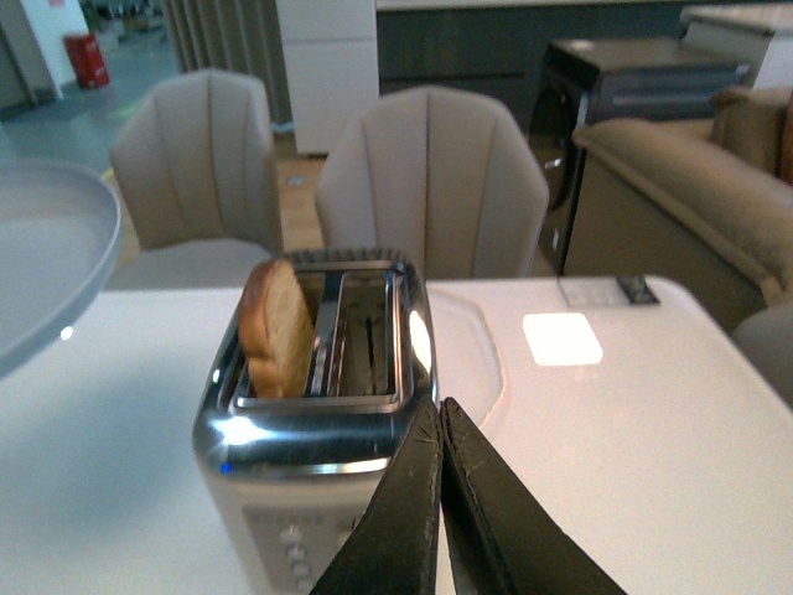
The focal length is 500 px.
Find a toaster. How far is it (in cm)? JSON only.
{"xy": [293, 467], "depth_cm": 26.5}
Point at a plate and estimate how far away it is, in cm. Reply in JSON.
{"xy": [58, 211], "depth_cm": 32.0}
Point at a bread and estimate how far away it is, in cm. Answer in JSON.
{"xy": [274, 319], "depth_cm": 32.7}
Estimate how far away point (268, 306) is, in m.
0.322
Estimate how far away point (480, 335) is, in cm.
64.9
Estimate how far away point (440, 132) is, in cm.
106.6
